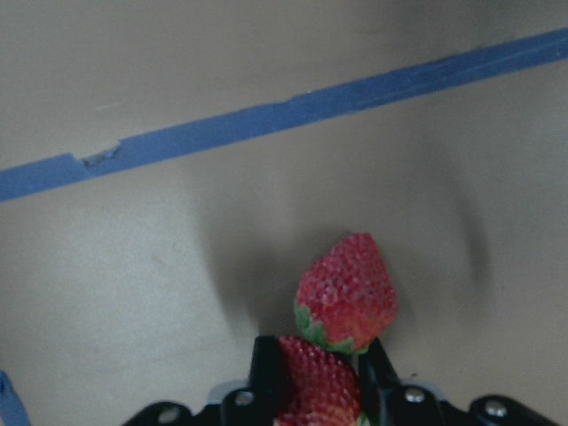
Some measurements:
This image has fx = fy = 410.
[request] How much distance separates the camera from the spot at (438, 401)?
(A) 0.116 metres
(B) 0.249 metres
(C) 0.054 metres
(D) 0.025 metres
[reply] (A) 0.116 metres
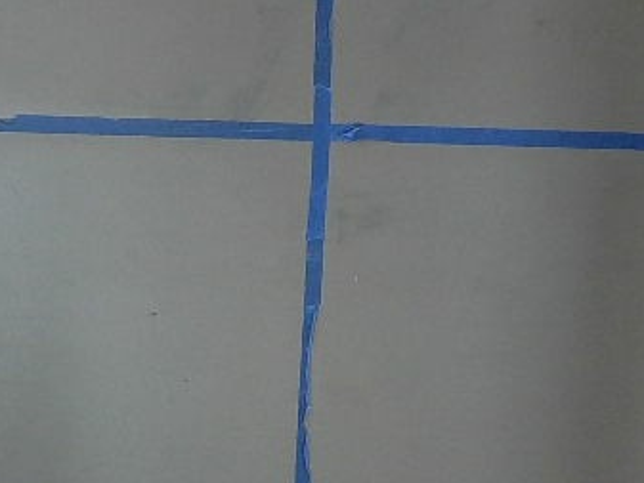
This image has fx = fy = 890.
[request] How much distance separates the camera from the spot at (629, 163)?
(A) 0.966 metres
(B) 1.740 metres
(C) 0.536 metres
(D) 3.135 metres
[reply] (C) 0.536 metres
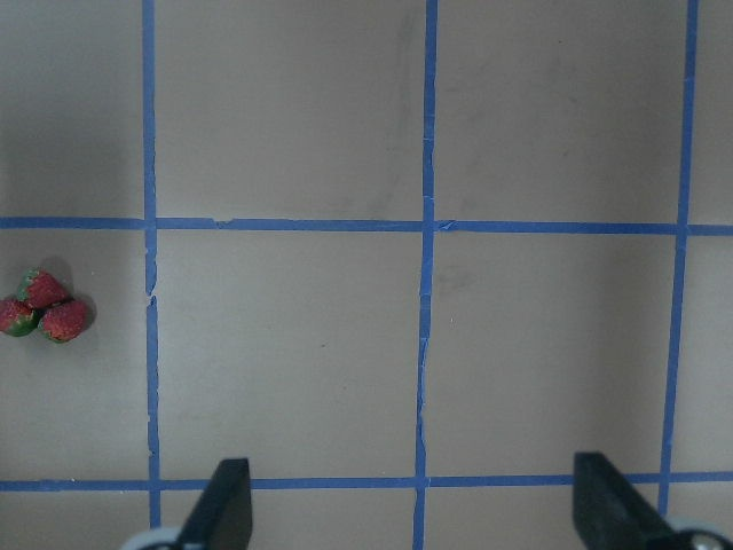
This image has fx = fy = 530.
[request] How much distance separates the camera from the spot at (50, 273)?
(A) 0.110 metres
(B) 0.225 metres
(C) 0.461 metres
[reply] (C) 0.461 metres
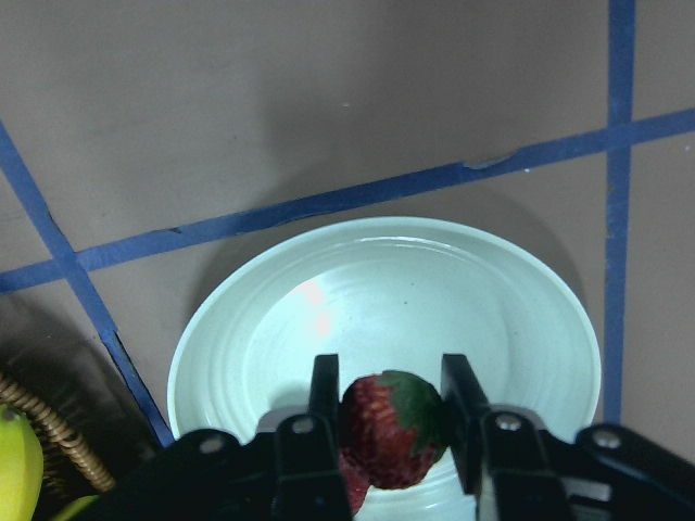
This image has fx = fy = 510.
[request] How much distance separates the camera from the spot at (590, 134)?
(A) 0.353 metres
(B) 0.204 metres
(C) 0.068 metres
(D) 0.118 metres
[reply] (B) 0.204 metres
